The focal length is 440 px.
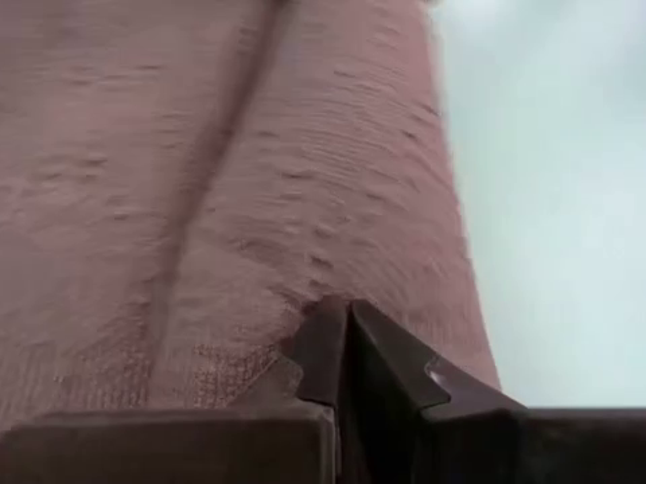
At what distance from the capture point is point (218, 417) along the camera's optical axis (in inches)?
1.37

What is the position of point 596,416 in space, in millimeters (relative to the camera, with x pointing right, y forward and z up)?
(22, 36, -14)

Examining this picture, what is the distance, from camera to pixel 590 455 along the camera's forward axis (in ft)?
0.12

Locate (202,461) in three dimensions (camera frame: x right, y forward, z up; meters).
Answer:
(-0.010, 0.036, -0.018)

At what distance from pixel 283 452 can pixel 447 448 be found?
22mm

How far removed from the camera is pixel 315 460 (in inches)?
1.42

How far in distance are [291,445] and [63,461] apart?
0.02 metres

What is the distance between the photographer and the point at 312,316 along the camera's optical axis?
0.308 feet

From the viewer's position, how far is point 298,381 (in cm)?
6.5

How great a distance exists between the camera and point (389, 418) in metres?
0.07

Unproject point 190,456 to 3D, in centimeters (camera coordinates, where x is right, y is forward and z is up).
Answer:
(-1.1, 3.6, -1.8)

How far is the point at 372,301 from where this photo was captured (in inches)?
4.58

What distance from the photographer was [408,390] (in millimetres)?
63

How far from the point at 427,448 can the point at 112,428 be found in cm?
3.8

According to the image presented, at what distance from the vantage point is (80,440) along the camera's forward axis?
3.5cm

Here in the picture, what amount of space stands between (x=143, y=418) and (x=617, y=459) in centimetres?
3.9
